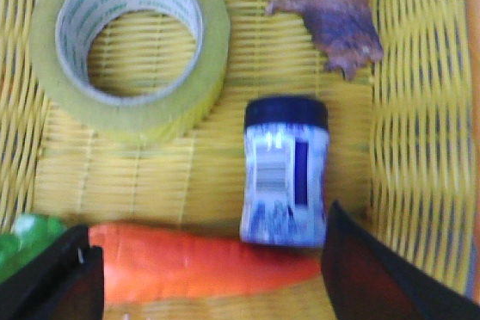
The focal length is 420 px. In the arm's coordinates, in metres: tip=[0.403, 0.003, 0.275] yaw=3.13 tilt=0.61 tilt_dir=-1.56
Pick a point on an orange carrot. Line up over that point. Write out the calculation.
Orange carrot: at (197, 263)
Going straight down, the gripper lands at: (215, 248)
Gap right in the picture ≈ -0.010 m
Gap up in the picture ≈ -0.008 m
Picture right, in the arm's axes = (cos(yaw), sin(yaw)) = (cos(3.13), sin(3.13)) = (-1.000, 0.012)
Picture up, in the arm's axes = (-sin(yaw), cos(yaw)) = (-0.012, -1.000)
Move = gap right × picture right + gap up × picture up = -0.010 × (-1.000, 0.012) + (-0.008) × (-0.012, -1.000) = (0.010, 0.008) m
Goal = tip + move = (0.403, 0.003) + (0.010, 0.008) = (0.413, 0.011) m
Length of the move = √(0.010² + 0.008²) = 0.013 m
Lined up to begin with (within 0.02 m)? 0.013 < 0.02, so yes
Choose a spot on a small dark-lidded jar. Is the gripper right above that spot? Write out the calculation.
Small dark-lidded jar: at (284, 173)
Going straight down, the gripper lands at: (215, 248)
Gap right in the picture ≈ 0.038 m
Gap up in the picture ≈ 0.037 m
Picture right, in the arm's axes = (cos(yaw), sin(yaw)) = (cos(3.13), sin(3.13)) = (-1.000, 0.012)
Picture up, in the arm's axes = (-sin(yaw), cos(yaw)) = (-0.012, -1.000)
Move = gap right × picture right + gap up × picture up = 0.038 × (-1.000, 0.012) + 0.037 × (-0.012, -1.000) = (-0.038, -0.037) m
Goal = tip + move = (0.403, 0.003) + (-0.038, -0.037) = (0.365, -0.034) m
Length of the move = √((-0.038)² + (-0.037)²) = 0.053 m
Lined up (within 0.02 m)? 0.053 ≥ 0.02, so no
